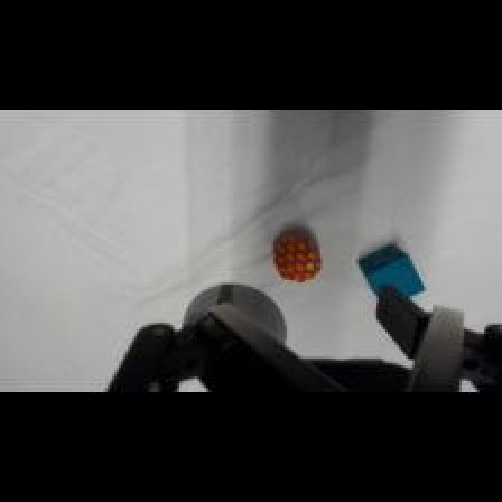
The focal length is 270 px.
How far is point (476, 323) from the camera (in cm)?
41.8
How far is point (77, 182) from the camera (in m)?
0.404
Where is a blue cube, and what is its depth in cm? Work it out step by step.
Pixel: (393, 270)
Edge pixels: (369, 286), (411, 264)
Span in pixels = sqrt((411 - 369)^2 + (286 - 264)^2) = 47 px
Physical span: about 5.8 cm
Depth = focal length * physical span / span in pixels = 270 * 5.8 / 47 = 33.3 cm
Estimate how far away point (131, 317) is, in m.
0.465
